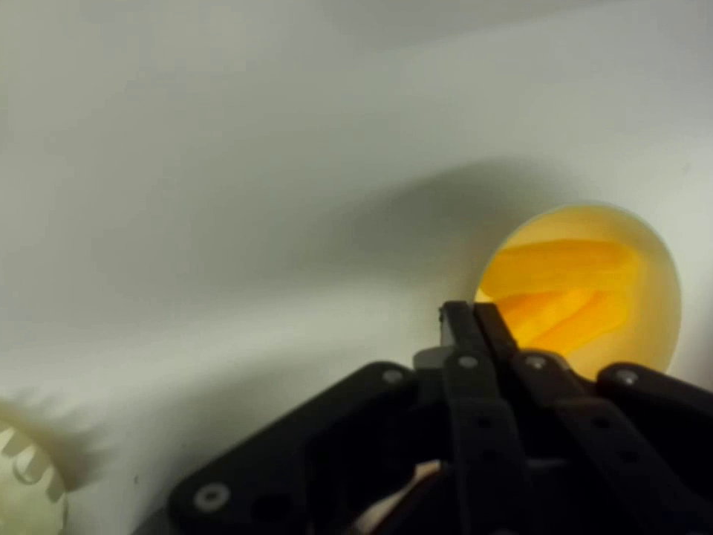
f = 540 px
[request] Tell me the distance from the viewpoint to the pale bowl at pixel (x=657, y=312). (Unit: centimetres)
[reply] 20.0 centimetres.
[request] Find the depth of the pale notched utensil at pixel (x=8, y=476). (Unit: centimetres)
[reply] 20.1 centimetres.
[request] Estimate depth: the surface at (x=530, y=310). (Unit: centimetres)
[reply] 20.2 centimetres.
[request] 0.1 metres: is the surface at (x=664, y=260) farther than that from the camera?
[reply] Yes.
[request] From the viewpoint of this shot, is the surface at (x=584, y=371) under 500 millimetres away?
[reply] Yes.
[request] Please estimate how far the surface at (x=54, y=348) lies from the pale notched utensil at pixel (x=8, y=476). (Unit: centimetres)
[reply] 4.8 centimetres.
